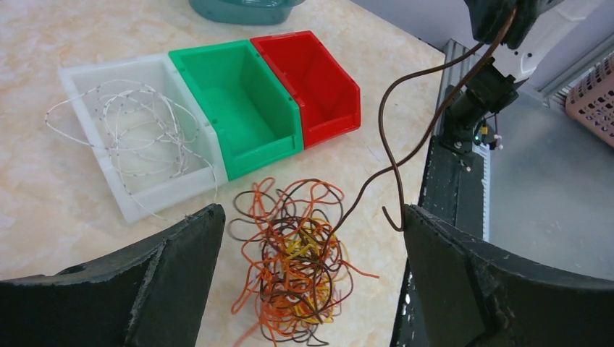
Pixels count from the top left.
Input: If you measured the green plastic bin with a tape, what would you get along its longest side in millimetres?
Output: 183 mm
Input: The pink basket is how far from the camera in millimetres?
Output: 782 mm
